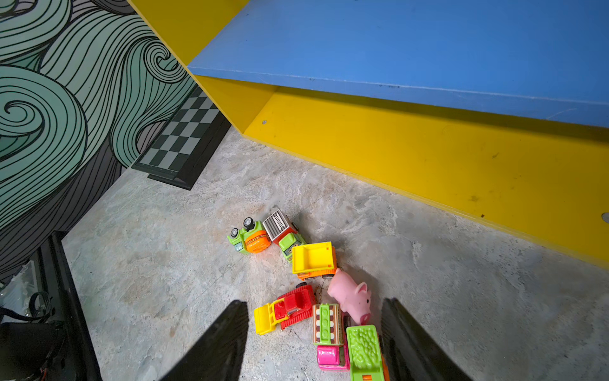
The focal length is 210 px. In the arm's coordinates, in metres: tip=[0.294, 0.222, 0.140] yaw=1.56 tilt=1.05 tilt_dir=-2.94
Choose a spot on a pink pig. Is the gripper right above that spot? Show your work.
Pink pig: pixel (352, 295)
Spot straight below the gripper: (356, 319)
Error right in the image ≈ -0.001 m
Error up in the image ≈ 0.017 m
Image right, in the arm's axes = (cos(yaw), sin(yaw)) = (cos(1.56), sin(1.56)) = (0.011, 1.000)
Image up, in the arm's axes = (-sin(yaw), cos(yaw)) = (-1.000, 0.011)
Move = error right × image right + error up × image up = -0.001 × (0.011, 1.000) + 0.017 × (-1.000, 0.011) = (-0.017, -0.001) m
Goal = tip + move = (0.294, 0.222) + (-0.017, -0.001) = (0.277, 0.221) m
Distance to move = √((-0.017)² + (-0.001)²) = 0.017 m
Lined up (within 0.02 m)? 0.017 < 0.02, so yes
